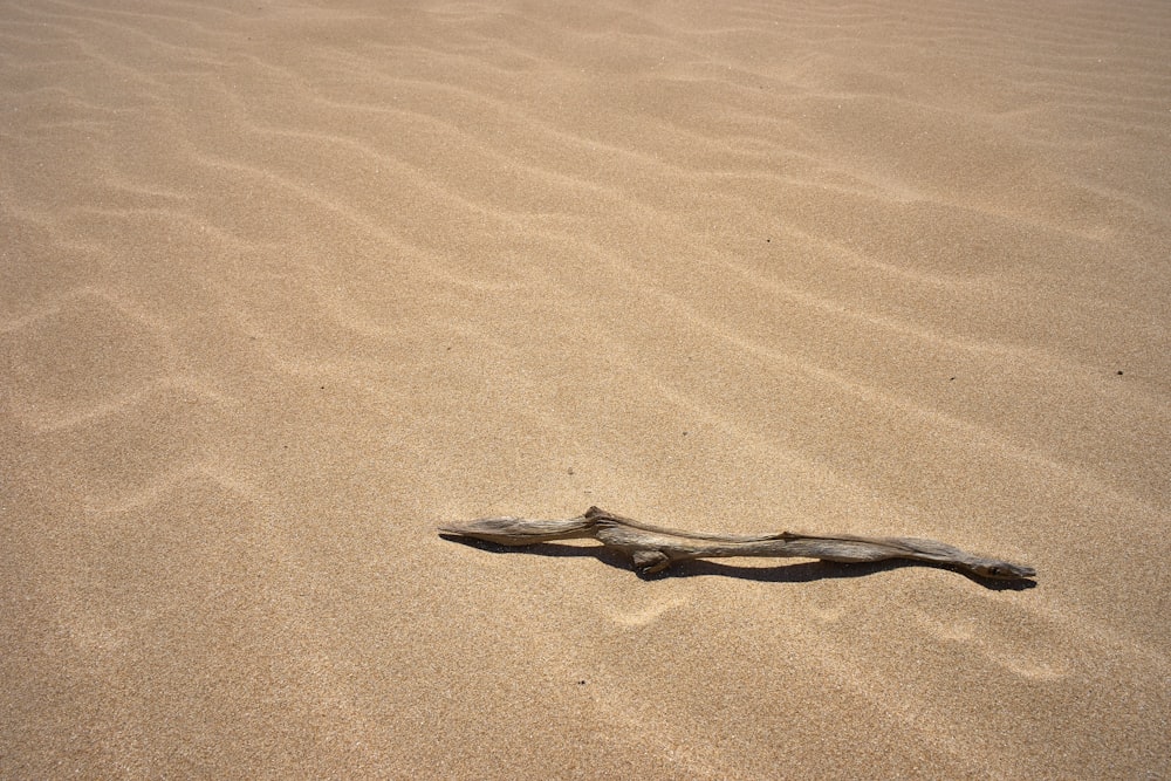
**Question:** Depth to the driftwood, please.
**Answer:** 0.705m

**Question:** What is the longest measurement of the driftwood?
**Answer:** 0.440m

